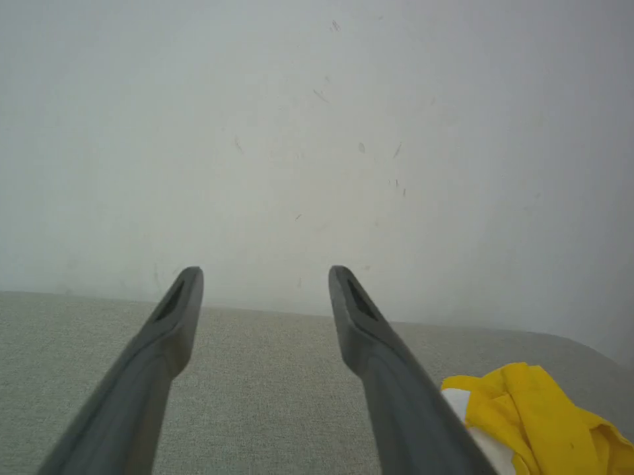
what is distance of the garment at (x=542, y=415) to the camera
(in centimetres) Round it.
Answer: 23 centimetres
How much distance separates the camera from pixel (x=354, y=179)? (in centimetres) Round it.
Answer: 56 centimetres
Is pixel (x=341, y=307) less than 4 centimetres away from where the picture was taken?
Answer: No
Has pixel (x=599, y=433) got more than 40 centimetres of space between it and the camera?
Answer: No
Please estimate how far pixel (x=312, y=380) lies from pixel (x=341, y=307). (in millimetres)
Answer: 285 millimetres
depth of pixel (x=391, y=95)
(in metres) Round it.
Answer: 0.53 metres
